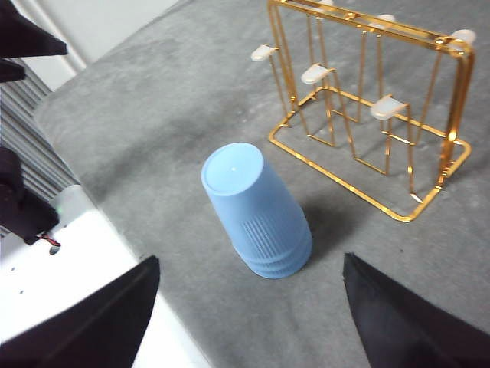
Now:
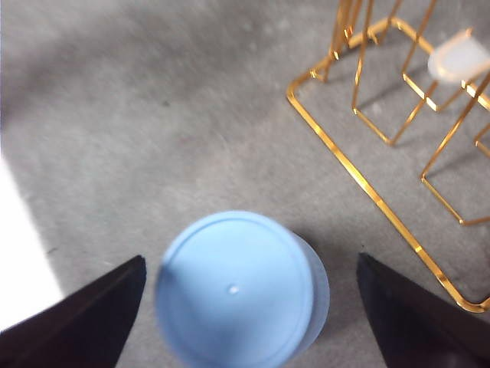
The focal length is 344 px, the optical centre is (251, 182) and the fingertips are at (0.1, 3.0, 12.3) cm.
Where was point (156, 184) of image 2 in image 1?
[199, 204]
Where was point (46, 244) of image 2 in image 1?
[138, 253]
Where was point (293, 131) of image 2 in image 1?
[276, 156]
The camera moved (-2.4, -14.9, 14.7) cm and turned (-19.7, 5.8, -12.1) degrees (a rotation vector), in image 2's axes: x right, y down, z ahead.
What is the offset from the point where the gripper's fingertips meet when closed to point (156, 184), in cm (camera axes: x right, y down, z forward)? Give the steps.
Same point in image 1: (199, 204)
Lens distortion: small
With the camera's turn undone = (199, 204) rotated by (19.7, -5.8, 12.1) degrees = (169, 67)
Disparity in y = 67 - 184 = -117 px
Pixels from centre = 67 - 182 = -115 px
Depth = (focal length · move down - pixels from centre · move ahead) / disparity = (344 · (-14.9) - (-115) · 14.7) / (-117) = (-5125.6 - (-1690.5)) / (-117) = -3435.1 / (-117) = 29.4 cm
Right of the camera = (x - centre x) · depth / focal length = (156 - 251) · 29.4 / 344 = -8.1 cm
Down from the camera = (y - centre y) · depth / focal length = (184 - 182) · 29.4 / 344 = 0.2 cm
From the fingertips = (right, down, depth) - fingertips = (-8.1, 0.2, 29.4) - (0.1, 3.0, 12.3) = (-8.2, -2.8, 17.1) cm
Between the fingers? no
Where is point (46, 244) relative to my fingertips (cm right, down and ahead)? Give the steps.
Same point in image 1: (138, 253)
Lens distortion: small
With the camera's turn undone = (138, 253) rotated by (19.7, -5.8, 12.1) degrees = (98, 104)
Disparity in y = 104 - 244 = -140 px
Pixels from centre = 104 - 182 = -78 px
Depth = (focal length · move down - pixels from centre · move ahead) / disparity = (344 · (-14.9) - (-78) · 14.7) / (-140) = (-5125.6 - (-1146.6)) / (-140) = -3979 / (-140) = 28.4 cm
Right of the camera ≈ -16.7 cm
Down from the camera ≈ 5.0 cm
From the fingertips = (right, down, depth) - fingertips = (-16.7, 5.0, 28.4) - (0.1, 3.0, 12.3) = (-16.8, 2.0, 16.1) cm
Between the fingers? no
